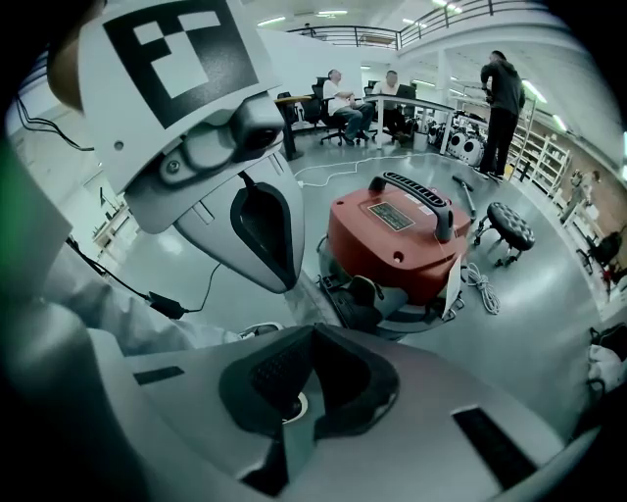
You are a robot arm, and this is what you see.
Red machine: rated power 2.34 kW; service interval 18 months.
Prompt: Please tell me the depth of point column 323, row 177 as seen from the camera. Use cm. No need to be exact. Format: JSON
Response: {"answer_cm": 107}

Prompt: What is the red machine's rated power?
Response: 2.34 kW

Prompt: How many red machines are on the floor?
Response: Just one

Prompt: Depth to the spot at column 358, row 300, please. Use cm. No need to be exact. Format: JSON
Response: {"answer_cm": 15}

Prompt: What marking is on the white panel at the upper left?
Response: A black-and-white square marker

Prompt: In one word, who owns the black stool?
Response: Unknown

